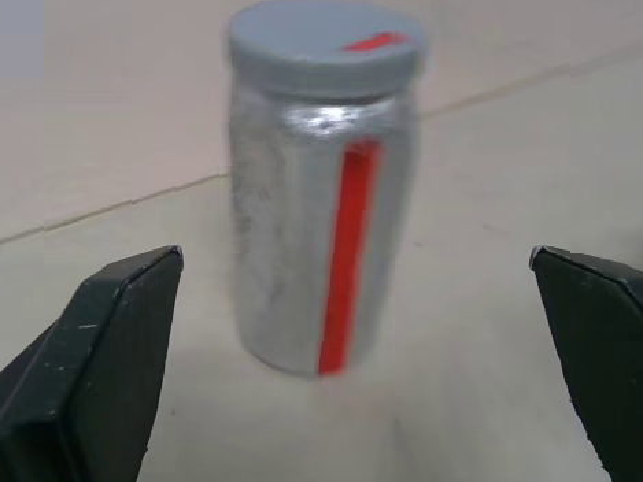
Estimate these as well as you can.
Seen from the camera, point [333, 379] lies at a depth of 17 centimetres.
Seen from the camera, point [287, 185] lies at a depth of 13 centimetres.
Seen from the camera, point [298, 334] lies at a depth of 16 centimetres.
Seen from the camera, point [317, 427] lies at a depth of 16 centimetres.
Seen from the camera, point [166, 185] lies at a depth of 24 centimetres.
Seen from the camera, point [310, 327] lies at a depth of 16 centimetres.
